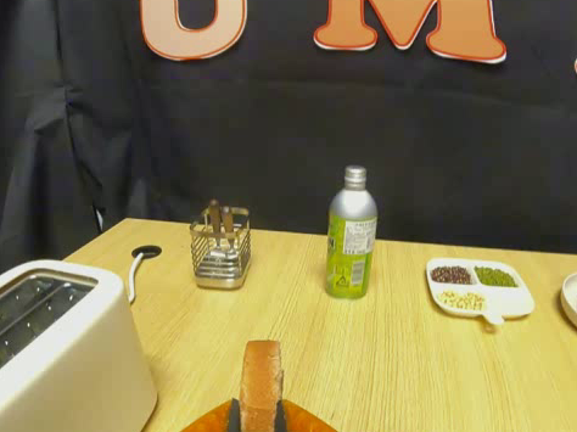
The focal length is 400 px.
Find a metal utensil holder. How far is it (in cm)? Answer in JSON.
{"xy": [220, 248], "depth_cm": 60.1}
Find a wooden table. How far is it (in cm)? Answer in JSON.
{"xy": [443, 383], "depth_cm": 38.0}
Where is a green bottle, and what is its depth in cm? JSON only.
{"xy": [351, 231], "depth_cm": 51.3}
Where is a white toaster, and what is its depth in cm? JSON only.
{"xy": [17, 387], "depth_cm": 17.4}
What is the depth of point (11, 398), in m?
0.17
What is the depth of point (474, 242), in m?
0.77
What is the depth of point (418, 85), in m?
0.67
